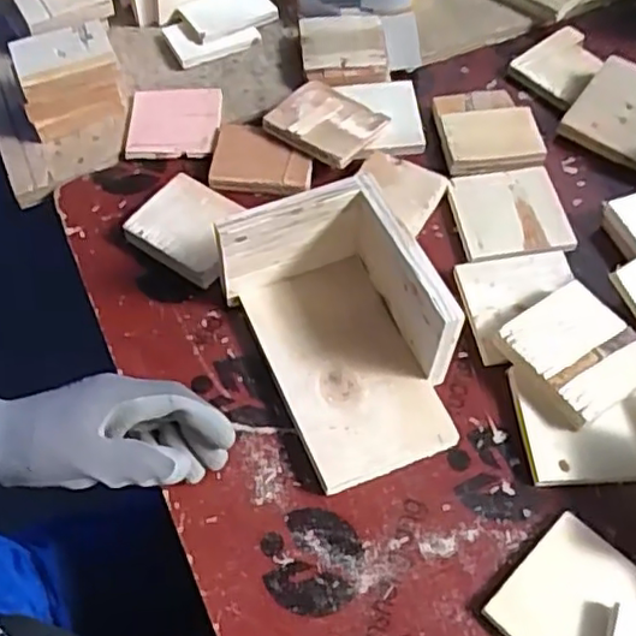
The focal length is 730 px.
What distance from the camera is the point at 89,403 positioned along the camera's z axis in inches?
17.99

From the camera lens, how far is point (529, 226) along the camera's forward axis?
632mm

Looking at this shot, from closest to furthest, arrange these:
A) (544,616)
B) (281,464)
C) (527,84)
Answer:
(544,616) → (281,464) → (527,84)

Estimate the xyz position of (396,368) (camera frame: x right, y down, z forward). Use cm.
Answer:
(5.7, 3.8, 55.0)

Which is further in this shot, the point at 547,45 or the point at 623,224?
the point at 547,45

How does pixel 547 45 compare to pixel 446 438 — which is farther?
pixel 547 45

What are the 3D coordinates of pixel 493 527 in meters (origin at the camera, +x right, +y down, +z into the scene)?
(0.118, 0.142, 0.504)

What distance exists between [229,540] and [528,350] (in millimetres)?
251

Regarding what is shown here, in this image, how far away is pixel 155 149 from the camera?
662 mm

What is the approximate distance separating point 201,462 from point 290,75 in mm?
405

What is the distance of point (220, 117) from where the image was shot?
694 millimetres

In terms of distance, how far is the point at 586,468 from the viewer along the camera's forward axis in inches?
20.24

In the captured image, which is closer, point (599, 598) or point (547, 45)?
point (599, 598)

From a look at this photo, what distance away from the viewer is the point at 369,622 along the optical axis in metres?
0.471

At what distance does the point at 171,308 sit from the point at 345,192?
16.8 cm

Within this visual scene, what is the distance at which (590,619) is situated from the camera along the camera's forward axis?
466 mm

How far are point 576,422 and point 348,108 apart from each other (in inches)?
13.60

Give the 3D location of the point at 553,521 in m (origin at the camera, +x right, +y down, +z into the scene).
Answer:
(0.157, 0.137, 0.503)

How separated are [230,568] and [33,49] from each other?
486 millimetres

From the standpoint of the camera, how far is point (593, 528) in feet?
1.639

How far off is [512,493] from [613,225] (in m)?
0.253

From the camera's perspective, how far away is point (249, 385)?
555mm

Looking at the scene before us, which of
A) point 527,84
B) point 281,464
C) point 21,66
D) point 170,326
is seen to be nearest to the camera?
point 281,464
